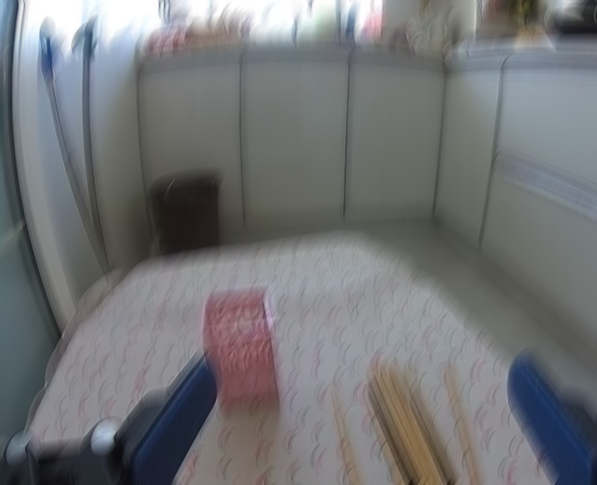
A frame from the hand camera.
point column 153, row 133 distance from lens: 1.27m
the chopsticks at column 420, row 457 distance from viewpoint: 0.28m
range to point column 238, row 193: 1.40m
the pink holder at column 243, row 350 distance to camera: 0.34m
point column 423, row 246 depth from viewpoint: 1.37m
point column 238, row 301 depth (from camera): 0.40m
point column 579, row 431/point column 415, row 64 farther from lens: point column 415, row 64
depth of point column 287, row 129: 1.32m
